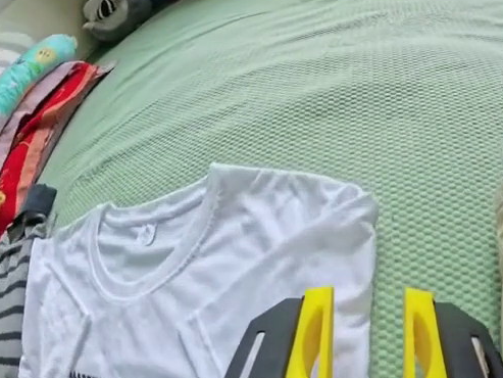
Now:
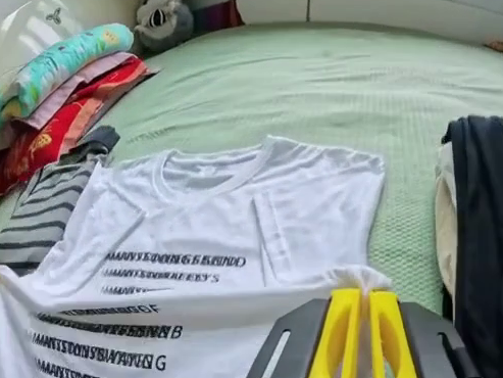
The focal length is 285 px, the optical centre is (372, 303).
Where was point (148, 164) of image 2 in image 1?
[83, 231]
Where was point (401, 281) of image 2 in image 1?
out of view
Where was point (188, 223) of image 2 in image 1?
[134, 336]
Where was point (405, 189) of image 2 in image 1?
[443, 246]
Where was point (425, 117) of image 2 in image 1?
[460, 82]
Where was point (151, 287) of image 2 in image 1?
out of view
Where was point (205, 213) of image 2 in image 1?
[149, 320]
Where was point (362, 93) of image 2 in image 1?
[357, 50]
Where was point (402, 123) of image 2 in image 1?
[424, 96]
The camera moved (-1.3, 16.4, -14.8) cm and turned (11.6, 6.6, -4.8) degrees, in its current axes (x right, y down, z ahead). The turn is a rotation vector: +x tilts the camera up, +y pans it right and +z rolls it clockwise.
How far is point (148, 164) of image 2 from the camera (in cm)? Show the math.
Match in image 1: (83, 231)
Lens distortion: too large to triangulate
Depth by eye ≈ 38.1 cm
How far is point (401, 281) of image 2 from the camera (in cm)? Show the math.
Match in image 1: out of view, so can't triangulate
Depth by eye ≈ 31.8 cm
